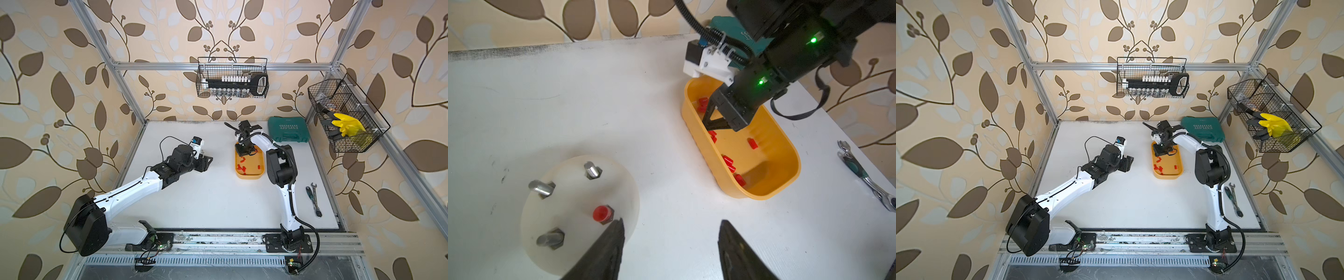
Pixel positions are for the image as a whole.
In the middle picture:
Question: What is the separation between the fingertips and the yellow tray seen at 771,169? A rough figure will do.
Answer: Approximately 0.31 m.

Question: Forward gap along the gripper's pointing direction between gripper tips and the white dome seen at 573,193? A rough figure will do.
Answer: Approximately 0.04 m.

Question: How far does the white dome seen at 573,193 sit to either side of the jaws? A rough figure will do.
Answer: Left by 0.09 m.

